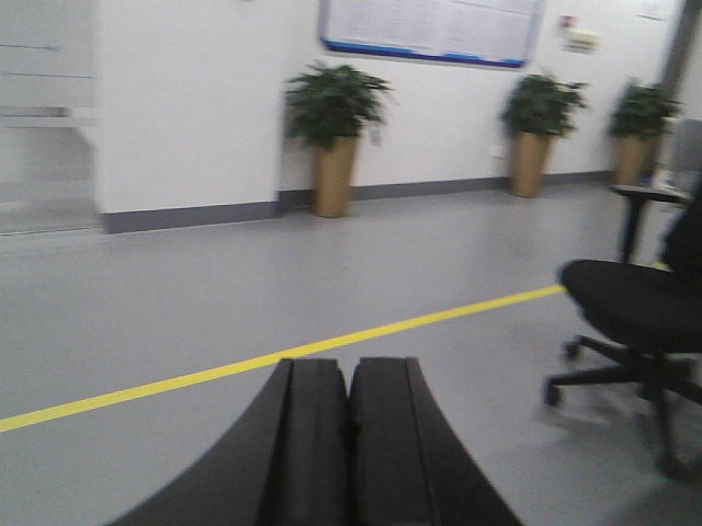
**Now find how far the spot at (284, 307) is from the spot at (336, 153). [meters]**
around 1.38 m

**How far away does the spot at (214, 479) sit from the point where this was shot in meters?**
around 0.08 m

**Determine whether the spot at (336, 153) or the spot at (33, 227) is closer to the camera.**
the spot at (33, 227)

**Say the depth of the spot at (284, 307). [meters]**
around 2.18 m

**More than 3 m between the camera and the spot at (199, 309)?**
no

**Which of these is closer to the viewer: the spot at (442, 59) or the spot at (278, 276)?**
the spot at (278, 276)

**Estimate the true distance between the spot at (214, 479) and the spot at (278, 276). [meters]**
around 2.39 m

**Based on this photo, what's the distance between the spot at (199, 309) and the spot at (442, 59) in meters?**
around 2.53 m

